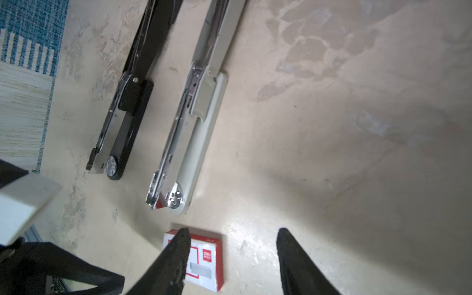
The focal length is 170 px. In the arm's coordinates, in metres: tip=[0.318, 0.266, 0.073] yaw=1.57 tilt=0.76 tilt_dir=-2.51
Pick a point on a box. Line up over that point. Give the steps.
Box: pixel (204, 274)
Where the gripper would land: (263, 215)
Offset right in the picture ≈ -0.057 m
Offset up in the picture ≈ -0.056 m
Picture right, in the arm's axes = (cos(yaw), sin(yaw)) = (cos(1.57), sin(1.57)) = (0.001, 1.000)
Picture up, in the arm's axes = (-sin(yaw), cos(yaw)) = (-1.000, 0.001)
Move = offset right × picture right + offset up × picture up = -0.057 × (0.001, 1.000) + (-0.056) × (-1.000, 0.001) = (0.056, -0.057) m
New position = tip + move = (0.318, 0.266) + (0.056, -0.057) = (0.374, 0.209) m
Length of the move = √(0.056² + (-0.057)²) = 0.080 m
Lined up before the move (within 0.02 m)? 0.080 ≥ 0.02, so no
